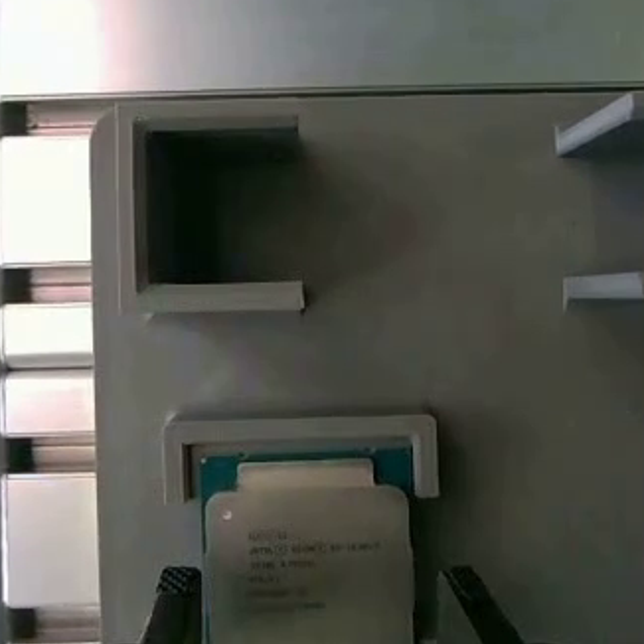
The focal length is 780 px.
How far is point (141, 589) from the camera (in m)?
0.175
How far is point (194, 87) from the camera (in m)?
0.185
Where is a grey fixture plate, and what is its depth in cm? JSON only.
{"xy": [433, 224], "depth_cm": 17.9}
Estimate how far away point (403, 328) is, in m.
0.178
